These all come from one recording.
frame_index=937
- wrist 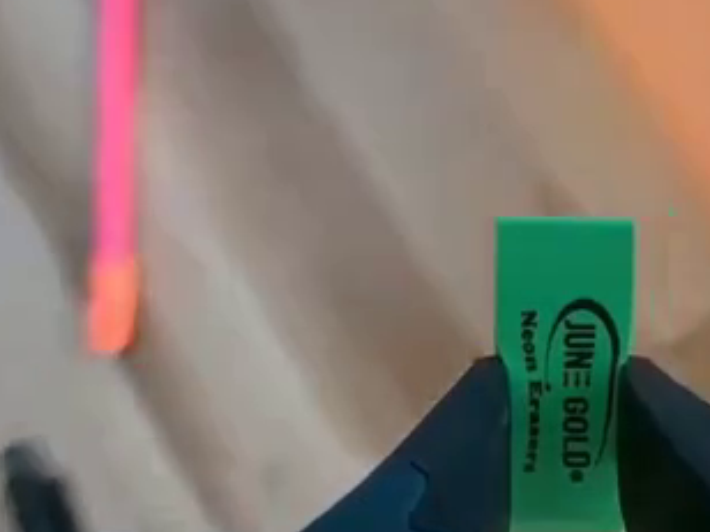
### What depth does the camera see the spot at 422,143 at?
21.4 cm

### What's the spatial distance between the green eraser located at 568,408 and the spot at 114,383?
15.8 cm

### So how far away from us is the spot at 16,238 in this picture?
23.1 cm

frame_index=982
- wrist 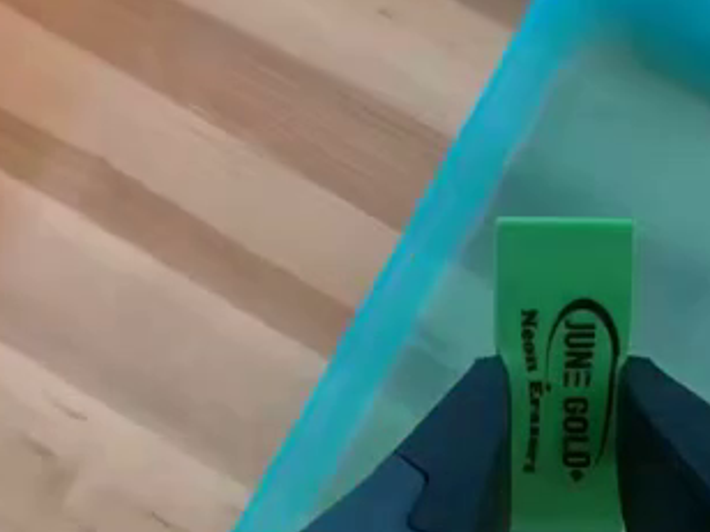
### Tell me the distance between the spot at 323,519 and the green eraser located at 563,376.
4.4 cm

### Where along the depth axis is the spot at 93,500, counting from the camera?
23.5 cm

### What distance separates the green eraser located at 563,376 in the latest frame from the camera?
9.6 cm

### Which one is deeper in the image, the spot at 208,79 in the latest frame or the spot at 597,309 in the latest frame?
The spot at 208,79 in the latest frame

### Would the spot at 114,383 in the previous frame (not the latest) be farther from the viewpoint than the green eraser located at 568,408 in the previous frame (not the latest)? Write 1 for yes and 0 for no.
1

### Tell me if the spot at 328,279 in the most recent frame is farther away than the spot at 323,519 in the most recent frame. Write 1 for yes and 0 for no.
1

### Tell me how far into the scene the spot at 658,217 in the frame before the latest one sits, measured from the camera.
20.0 cm

